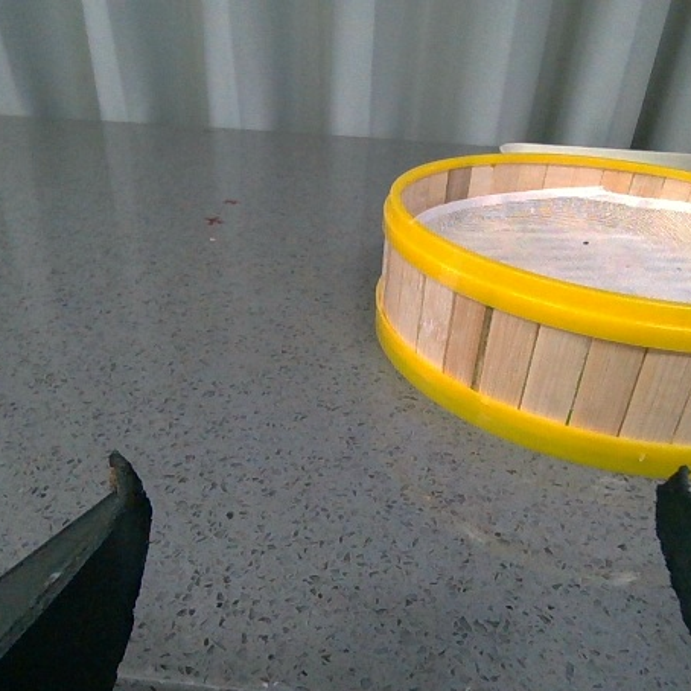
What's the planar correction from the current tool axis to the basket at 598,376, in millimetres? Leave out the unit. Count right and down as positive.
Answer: (79, 35)
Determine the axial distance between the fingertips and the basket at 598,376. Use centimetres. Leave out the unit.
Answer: 10.2
